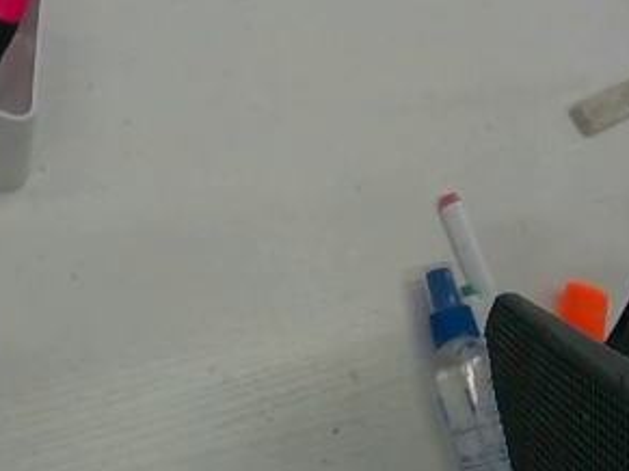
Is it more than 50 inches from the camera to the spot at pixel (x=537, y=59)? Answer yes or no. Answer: No.
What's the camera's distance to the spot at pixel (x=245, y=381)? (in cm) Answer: ~40.4 centimetres.
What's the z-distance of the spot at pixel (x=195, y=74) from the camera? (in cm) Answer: ~46.1 centimetres.
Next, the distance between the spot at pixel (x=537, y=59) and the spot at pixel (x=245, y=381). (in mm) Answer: ~293 millimetres.
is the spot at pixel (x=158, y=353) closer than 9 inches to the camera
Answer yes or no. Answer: No.
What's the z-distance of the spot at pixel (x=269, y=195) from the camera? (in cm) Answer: ~44.7 centimetres.
